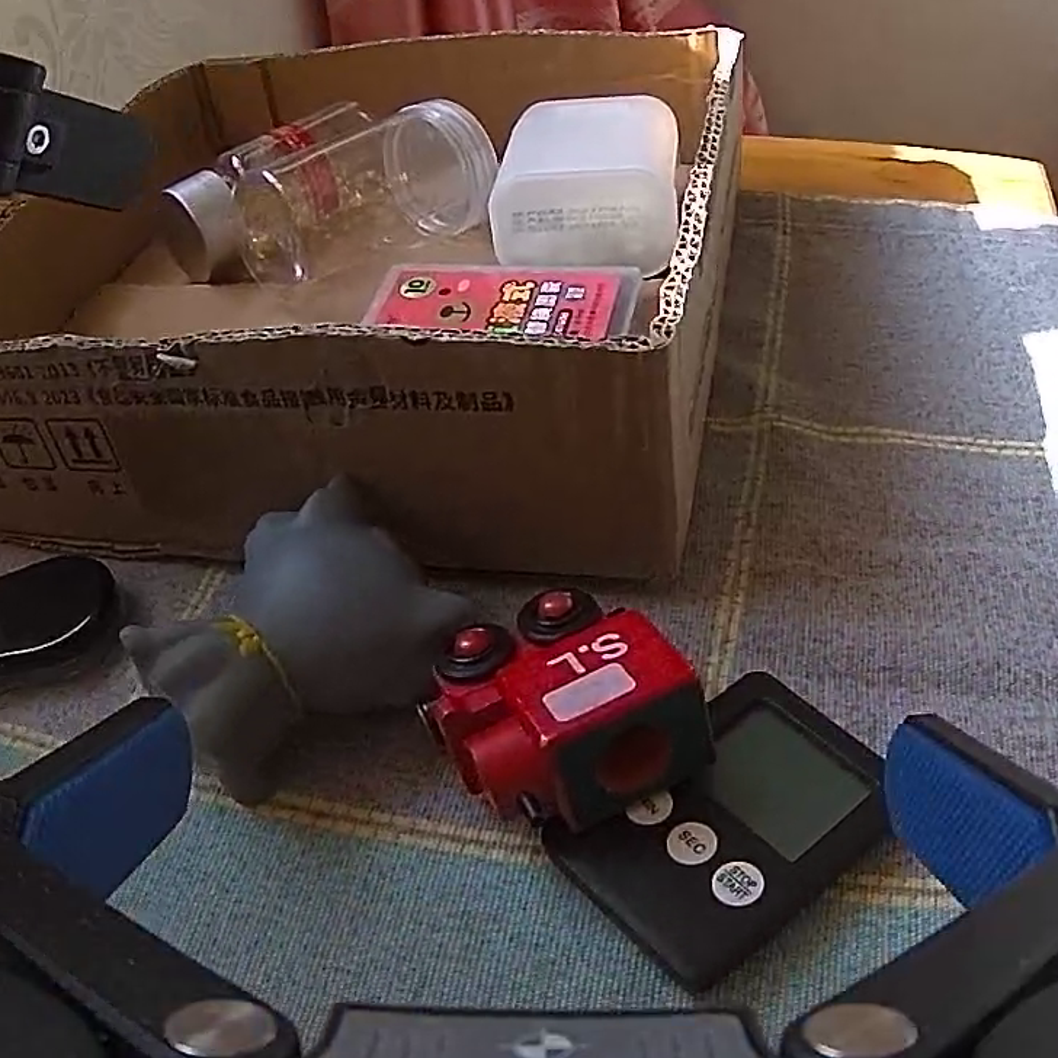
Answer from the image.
the depth move for the white plastic case @ [587, 182] to reach the red toy block @ [573, 698], relative to the camera, is closer
In this shot, the vertical image direction of the white plastic case @ [587, 182] with respect to the black timer is up.
With the cardboard box @ [318, 429] as the reference, the red toy block @ [573, 698] lies to the right in the picture.
The black timer is the target; the vertical direction the cardboard box @ [318, 429] needs to travel in the image is down.
Along the image's vertical axis, the red toy block @ [573, 698] is displaced from the white plastic case @ [587, 182] in this direction: down.
